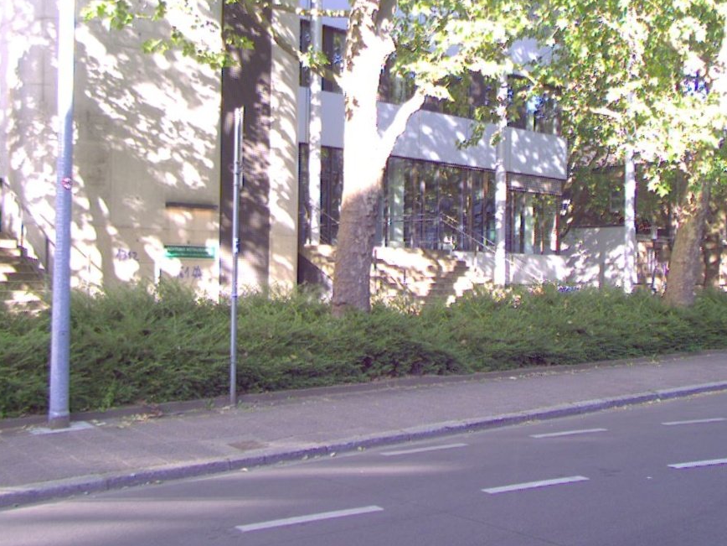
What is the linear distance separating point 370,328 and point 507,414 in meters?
2.46

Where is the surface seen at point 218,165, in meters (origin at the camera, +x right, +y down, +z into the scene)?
(-3.24, -2.28, 18.42)

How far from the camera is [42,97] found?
16.4 m

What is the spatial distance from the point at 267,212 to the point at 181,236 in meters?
2.28

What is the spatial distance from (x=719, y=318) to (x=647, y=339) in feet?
8.88

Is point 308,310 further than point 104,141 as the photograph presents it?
No

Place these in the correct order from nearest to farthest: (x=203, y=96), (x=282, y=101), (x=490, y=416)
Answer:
(x=490, y=416) → (x=203, y=96) → (x=282, y=101)

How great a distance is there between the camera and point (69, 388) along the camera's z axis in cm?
819

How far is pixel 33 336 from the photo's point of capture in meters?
8.78

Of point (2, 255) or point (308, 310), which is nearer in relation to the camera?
point (308, 310)

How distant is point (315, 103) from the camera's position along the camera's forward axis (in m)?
21.5

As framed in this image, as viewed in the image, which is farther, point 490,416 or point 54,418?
point 490,416

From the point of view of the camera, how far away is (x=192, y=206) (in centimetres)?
1803

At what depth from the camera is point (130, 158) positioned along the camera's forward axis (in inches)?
673

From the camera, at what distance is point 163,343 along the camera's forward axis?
30.9ft

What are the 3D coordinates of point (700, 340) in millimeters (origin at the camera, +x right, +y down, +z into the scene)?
(6576, 1254, 16377)

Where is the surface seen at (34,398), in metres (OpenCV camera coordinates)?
(-3.21, 1.18, 8.05)

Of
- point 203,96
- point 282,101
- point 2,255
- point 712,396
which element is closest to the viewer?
point 712,396

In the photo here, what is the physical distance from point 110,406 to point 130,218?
364 inches

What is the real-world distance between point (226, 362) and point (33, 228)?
8.76m

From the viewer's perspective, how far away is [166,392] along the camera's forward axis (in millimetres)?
8992

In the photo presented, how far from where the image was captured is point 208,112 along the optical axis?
720 inches

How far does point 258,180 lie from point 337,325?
8.85 meters
